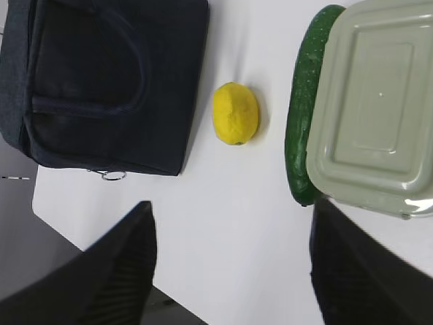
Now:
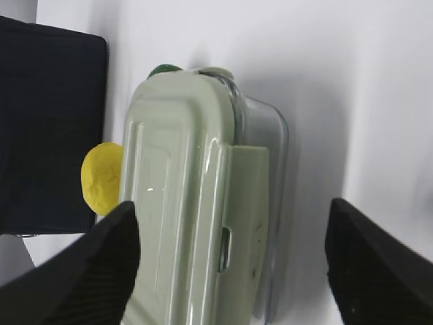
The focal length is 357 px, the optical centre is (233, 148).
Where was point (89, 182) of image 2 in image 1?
[229, 110]
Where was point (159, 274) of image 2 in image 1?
[404, 133]
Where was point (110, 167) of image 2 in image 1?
[243, 100]
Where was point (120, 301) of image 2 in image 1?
on the gripper
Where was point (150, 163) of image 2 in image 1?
[384, 57]
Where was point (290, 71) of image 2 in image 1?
out of view
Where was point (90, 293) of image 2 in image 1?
on the gripper
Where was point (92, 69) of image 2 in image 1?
[199, 23]
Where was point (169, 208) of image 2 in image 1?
[419, 82]
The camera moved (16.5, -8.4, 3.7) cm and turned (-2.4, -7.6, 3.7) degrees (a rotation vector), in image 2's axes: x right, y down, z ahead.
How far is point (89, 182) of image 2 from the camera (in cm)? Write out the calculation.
Match in image 1: (229, 110)
Lens distortion: small
With the camera's turn undone = (229, 110) rotated by (2.4, 7.6, -3.7) degrees = (274, 93)
Shift in x = 274 - 89 = 185 px
Pixels from centre = 274 - 233 = 41 px
Depth = (focal length · move right - pixels from centre · move ahead) / shift = (357 · 16.5 - 41 · 3.7) / 185 = (5890.5 - 151.7) / 185 = 5738.8 / 185 = 31.0 cm
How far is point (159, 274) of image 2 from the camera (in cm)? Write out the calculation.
Match in image 1: (404, 133)
Lens distortion: small
With the camera's turn undone = (404, 133) rotated by (2.4, 7.6, -3.7) degrees = (465, 103)
Shift in x = 465 - 159 = 306 px
Pixels from centre = 465 - 233 = 232 px
Depth = (focal length · move right - pixels from centre · move ahead) / shift = (357 · 16.5 - 232 · 3.7) / 306 = (5890.5 - 858.4) / 306 = 5032.1 / 306 = 16.4 cm
